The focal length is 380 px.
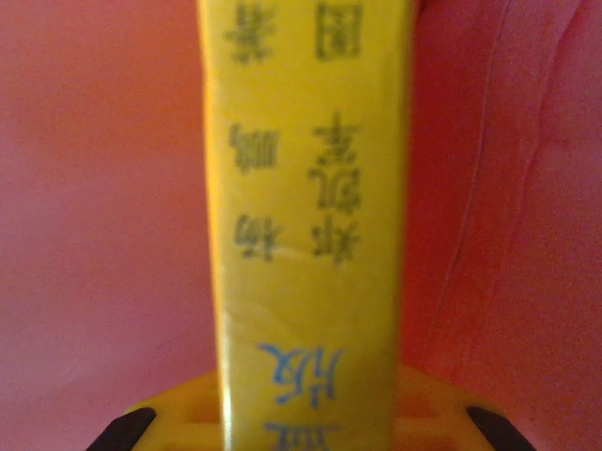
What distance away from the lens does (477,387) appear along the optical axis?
0.120m

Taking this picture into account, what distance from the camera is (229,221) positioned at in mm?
47

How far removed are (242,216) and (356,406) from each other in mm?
29

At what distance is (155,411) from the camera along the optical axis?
0.203 feet

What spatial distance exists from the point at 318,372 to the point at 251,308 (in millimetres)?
12

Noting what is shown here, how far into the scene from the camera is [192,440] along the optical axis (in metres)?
0.057

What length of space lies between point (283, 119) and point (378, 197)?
0.015m

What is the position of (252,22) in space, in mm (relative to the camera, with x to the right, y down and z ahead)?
(-6, -23, 43)

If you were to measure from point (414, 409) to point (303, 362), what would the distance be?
0.101ft

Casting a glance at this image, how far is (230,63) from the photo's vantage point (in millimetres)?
44

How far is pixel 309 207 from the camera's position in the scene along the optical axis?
0.046m

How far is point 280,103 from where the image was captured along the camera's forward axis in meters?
0.044

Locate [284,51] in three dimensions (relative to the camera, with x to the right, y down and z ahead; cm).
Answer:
(-0.2, -2.0, 4.3)

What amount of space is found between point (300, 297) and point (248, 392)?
14mm

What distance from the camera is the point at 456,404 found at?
6.2cm

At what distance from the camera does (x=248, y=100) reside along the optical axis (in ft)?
0.146

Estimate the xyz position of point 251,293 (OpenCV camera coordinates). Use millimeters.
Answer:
(-6, 9, 47)
